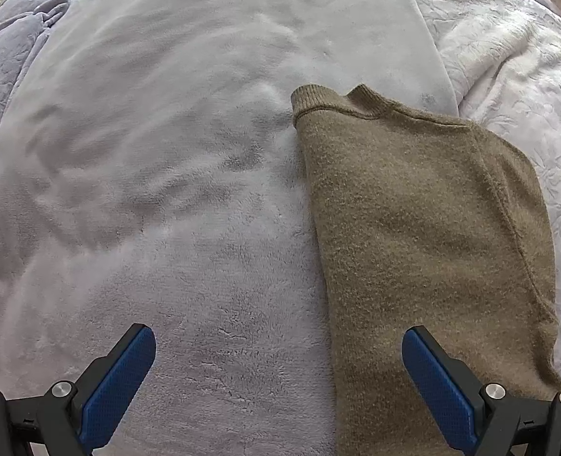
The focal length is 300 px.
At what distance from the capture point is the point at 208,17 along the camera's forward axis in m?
0.268

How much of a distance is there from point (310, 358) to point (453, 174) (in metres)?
0.170

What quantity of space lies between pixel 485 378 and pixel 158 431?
0.227 meters

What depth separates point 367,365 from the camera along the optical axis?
0.148 metres

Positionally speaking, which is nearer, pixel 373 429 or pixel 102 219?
pixel 373 429

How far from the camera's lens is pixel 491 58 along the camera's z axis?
26.1 cm

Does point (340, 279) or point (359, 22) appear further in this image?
point (359, 22)

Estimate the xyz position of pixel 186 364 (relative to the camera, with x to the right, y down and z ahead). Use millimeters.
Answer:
(-63, 91, 175)

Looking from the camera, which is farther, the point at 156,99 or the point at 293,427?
the point at 156,99

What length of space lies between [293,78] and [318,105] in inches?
2.36

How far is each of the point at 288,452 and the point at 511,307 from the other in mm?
186

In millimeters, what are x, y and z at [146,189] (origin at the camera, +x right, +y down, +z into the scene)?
(-112, -33, 229)

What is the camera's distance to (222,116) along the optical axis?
24.1 centimetres

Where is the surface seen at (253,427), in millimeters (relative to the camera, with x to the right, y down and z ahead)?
(-17, 129, 159)

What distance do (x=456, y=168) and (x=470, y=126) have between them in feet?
0.151

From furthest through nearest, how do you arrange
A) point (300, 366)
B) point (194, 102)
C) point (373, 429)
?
point (194, 102) → point (300, 366) → point (373, 429)

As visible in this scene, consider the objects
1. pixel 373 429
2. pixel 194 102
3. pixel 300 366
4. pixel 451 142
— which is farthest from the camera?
pixel 194 102

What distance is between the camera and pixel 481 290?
0.545 feet

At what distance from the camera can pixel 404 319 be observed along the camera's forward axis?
157mm

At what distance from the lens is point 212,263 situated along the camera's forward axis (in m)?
0.199

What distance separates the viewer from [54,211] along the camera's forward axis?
227 millimetres

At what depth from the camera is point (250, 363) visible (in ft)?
0.571

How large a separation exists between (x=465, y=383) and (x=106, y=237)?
10.11 inches
